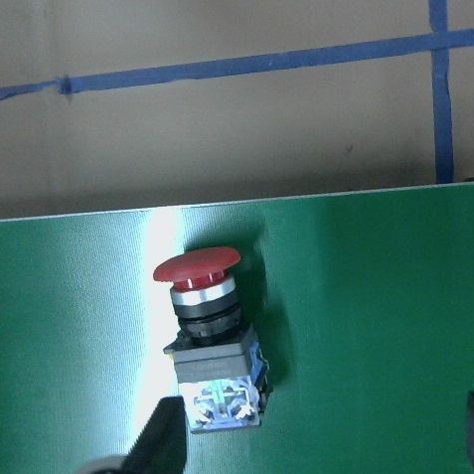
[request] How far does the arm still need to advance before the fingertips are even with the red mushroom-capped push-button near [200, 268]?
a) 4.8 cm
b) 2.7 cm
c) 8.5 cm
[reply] a) 4.8 cm
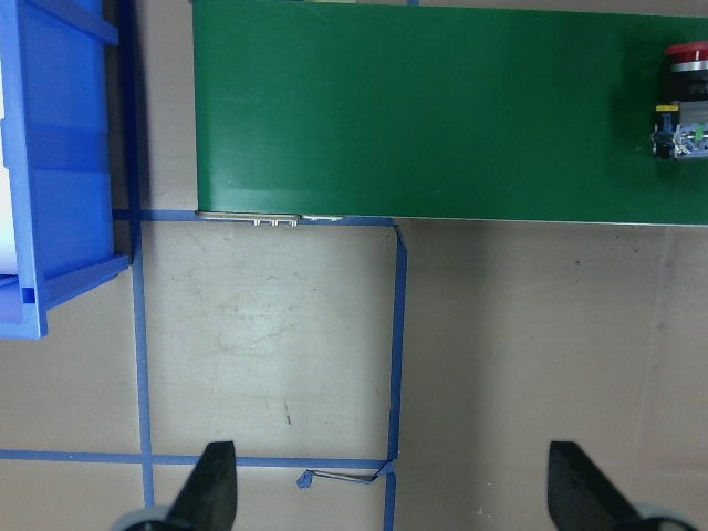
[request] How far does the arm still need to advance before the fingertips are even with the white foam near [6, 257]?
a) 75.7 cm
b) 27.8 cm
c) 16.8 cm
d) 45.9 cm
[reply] b) 27.8 cm
